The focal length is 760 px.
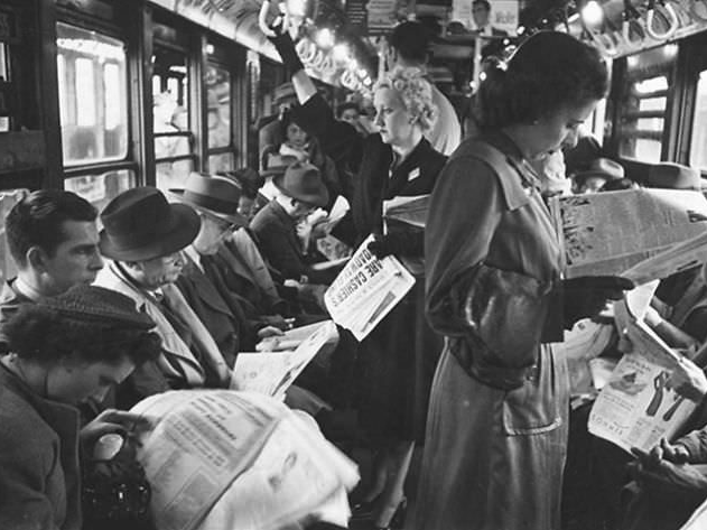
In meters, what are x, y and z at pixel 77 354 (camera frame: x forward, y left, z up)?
(1.37, 0.50, -0.16)

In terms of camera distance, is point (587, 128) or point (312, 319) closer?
point (312, 319)

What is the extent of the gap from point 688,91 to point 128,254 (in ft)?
15.0

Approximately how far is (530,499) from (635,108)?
6056mm

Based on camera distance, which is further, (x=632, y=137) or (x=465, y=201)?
(x=632, y=137)

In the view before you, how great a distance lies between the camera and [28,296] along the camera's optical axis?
196cm

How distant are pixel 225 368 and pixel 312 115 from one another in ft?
3.73

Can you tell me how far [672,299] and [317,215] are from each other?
9.05 feet

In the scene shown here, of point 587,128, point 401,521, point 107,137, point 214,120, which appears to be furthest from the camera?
point 587,128

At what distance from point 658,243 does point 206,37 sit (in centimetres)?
482

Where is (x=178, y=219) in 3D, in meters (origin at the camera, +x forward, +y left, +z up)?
(2.55, 0.59, 0.15)

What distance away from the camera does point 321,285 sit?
4396 mm

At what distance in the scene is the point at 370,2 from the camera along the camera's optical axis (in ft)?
25.2

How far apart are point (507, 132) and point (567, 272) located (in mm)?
326

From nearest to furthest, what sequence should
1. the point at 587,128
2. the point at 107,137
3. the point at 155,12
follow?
the point at 107,137 < the point at 155,12 < the point at 587,128

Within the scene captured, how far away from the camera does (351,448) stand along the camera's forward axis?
3.61 meters

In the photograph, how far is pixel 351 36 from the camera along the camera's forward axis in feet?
37.7

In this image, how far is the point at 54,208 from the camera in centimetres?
197

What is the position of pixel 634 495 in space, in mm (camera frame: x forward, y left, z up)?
(2078, -776, -636)

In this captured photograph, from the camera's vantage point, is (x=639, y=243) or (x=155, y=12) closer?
(x=639, y=243)

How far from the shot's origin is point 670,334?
274 cm

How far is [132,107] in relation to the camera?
4068mm

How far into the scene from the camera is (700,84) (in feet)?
17.6
